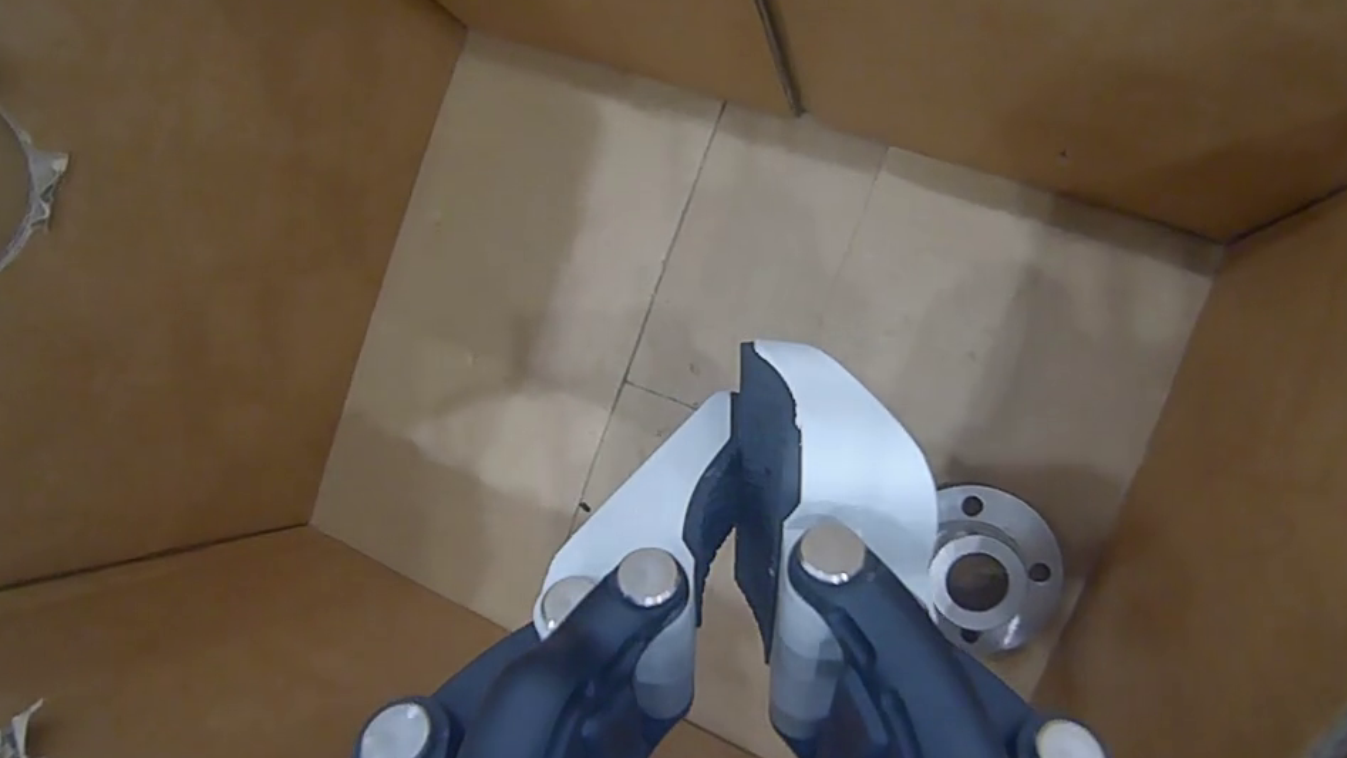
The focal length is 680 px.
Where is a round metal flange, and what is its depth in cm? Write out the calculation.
Location: (997, 565)
Endpoints: (996, 489), (996, 652)
Apparent span = 652 − 489 = 163 px
Real span ≈ 5.5 cm
Distance from the camera = focal length × real span / apparent span = 680 × 5.5 / 163 = 22.9 cm
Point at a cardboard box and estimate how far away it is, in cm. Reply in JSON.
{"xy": [278, 305], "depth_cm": 23.1}
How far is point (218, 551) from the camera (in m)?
0.237
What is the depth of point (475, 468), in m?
0.270
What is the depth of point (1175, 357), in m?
0.213
